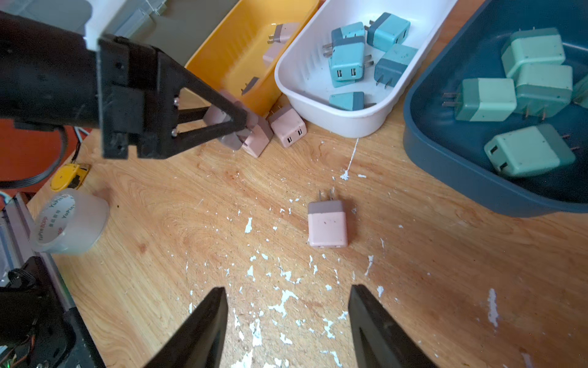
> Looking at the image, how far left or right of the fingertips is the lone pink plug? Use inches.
Right: 1.6 inches.
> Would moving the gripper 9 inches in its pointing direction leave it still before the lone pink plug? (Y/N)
N.
